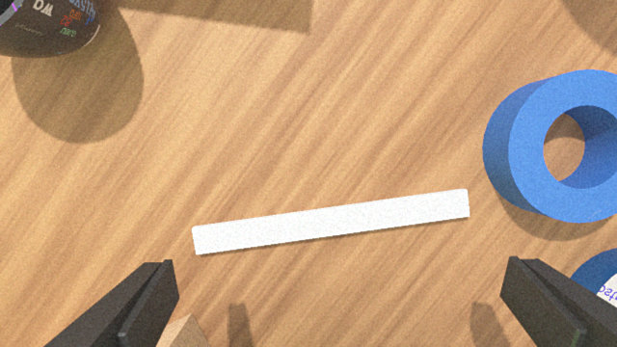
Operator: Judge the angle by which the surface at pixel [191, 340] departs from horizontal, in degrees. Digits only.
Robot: 90
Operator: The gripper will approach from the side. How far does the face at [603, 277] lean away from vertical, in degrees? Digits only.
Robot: 0
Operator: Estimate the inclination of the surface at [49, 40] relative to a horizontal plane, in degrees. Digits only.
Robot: 85
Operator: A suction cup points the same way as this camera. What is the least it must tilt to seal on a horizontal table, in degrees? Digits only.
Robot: 5
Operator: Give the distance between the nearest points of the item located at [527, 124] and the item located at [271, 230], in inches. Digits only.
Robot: 0.5
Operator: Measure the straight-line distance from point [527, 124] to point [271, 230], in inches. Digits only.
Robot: 4.3
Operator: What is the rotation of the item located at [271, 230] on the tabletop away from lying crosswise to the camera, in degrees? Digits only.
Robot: 8
